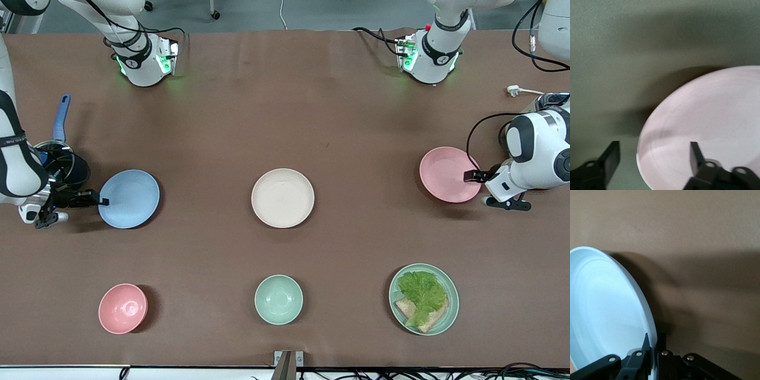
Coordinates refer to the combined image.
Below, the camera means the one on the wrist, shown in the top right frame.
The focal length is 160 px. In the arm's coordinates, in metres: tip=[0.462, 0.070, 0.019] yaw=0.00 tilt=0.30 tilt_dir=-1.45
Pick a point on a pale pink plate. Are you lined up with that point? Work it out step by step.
Pale pink plate: pixel (723, 125)
Where the gripper would land: (654, 145)
Gap right in the image ≈ 0.079 m
Gap up in the image ≈ 0.019 m
Image right, in the arm's axes = (cos(yaw), sin(yaw)) = (cos(0.00), sin(0.00)) = (1.000, 0.000)
Image up, in the arm's axes = (-sin(yaw), cos(yaw)) = (0.000, 1.000)
Move = gap right × image right + gap up × image up = 0.079 × (1.000, 0.000) + 0.019 × (0.000, 1.000) = (0.079, 0.019) m
Target = tip + move = (0.462, 0.070) + (0.079, 0.019) = (0.541, 0.089) m
Distance to move = √(0.079² + 0.019²) = 0.081 m
Lined up (within 0.02 m)? 0.081 ≥ 0.02, so no
